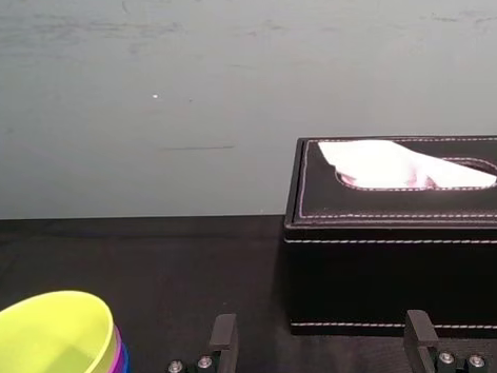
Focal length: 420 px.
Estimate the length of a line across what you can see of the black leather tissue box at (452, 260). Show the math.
Actual span ≈ 14.9 cm
Opposite edges: (452, 137), (452, 335)
Span in the image = 335 − 137 = 198 px
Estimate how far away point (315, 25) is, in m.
0.559
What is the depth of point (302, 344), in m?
0.288
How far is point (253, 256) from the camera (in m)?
0.367
